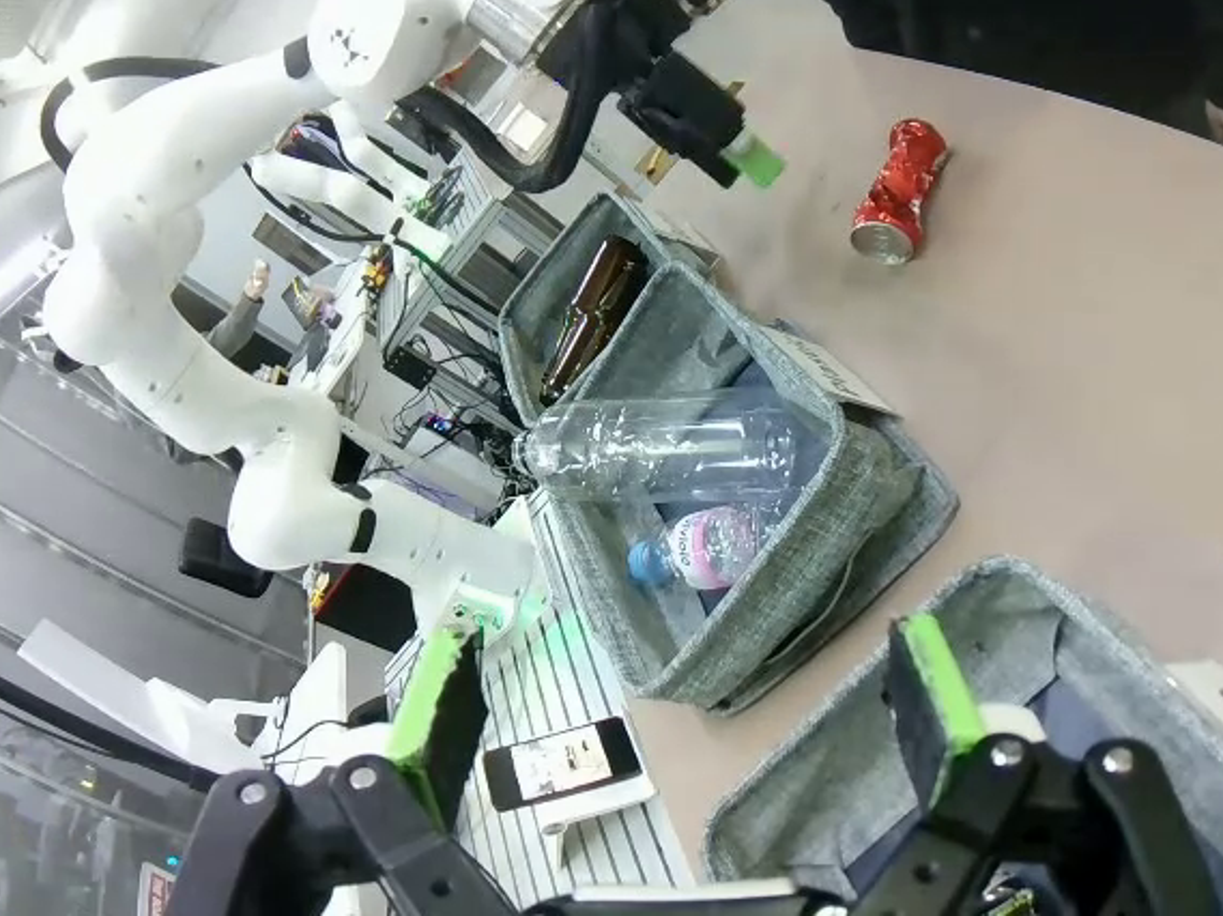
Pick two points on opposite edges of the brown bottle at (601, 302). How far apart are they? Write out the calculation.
True size ≈ 21.1 cm
Endpoints: (546, 402), (632, 246)
Size in the image = √((632 − 546)² + (402 − 246)²) = 178 px
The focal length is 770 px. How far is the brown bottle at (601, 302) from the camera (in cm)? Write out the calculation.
Depth = focal length × true size ÷ size in the image = 770 × 21.1 ÷ 178 = 91.3 cm
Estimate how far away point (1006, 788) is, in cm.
8.7
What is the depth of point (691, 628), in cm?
55.5
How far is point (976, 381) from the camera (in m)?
0.486
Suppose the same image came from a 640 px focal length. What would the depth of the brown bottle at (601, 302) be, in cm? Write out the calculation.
Depth = focal length × true size ÷ size in the image = 640 × 21.1 ÷ 178 = 75.9 cm
